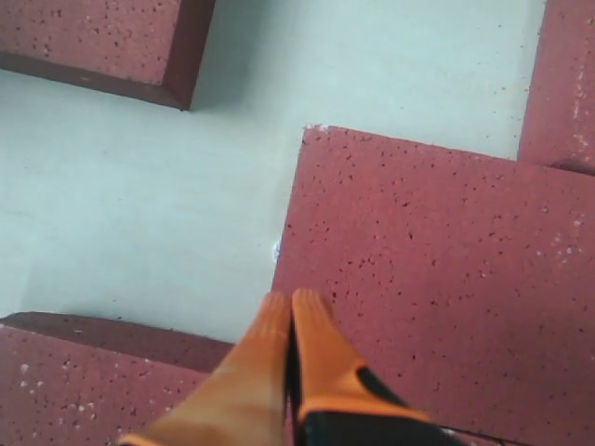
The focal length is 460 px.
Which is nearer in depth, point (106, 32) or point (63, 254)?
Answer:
point (106, 32)
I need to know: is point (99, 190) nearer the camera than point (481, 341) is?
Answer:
no
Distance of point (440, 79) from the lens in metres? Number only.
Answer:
0.253
